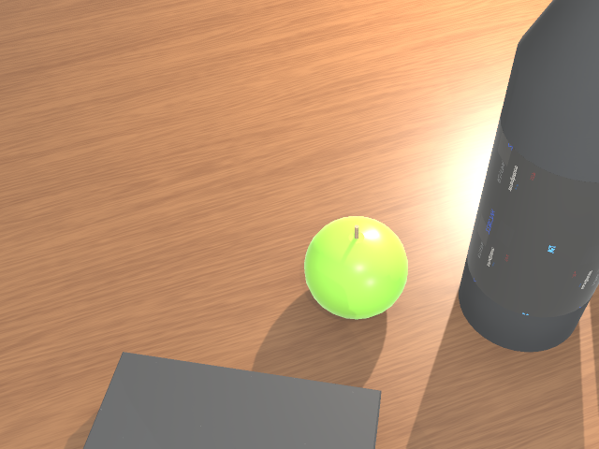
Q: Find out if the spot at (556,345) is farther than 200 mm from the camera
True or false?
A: true
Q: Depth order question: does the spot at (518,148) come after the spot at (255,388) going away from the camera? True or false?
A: false
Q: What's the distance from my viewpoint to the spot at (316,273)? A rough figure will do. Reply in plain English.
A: The depth is 387 mm.
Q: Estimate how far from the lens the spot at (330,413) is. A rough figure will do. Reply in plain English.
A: I'd estimate 345 mm.
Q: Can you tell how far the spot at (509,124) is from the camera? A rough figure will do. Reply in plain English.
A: Depth: 297 mm.
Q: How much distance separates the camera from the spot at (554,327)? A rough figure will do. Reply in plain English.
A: 375 mm, roughly.
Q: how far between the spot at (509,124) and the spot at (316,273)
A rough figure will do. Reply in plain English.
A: The distance is about 146 mm.
